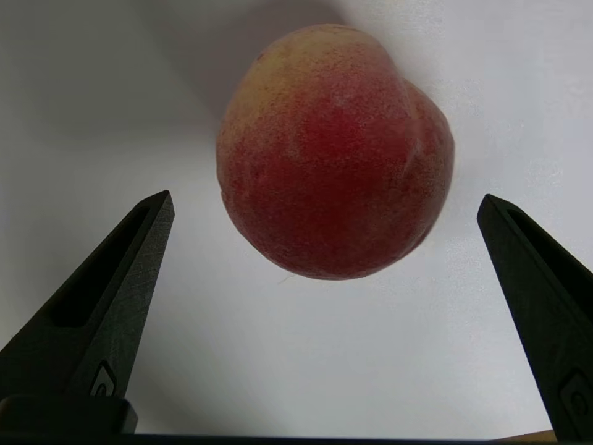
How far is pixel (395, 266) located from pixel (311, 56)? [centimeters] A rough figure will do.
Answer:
Best guess: 12 centimeters.
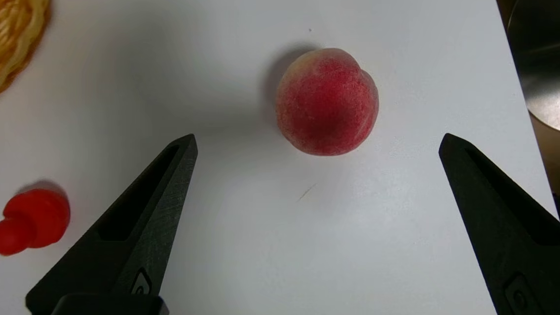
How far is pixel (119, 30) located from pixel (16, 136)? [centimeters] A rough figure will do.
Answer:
Best guess: 12 centimeters.
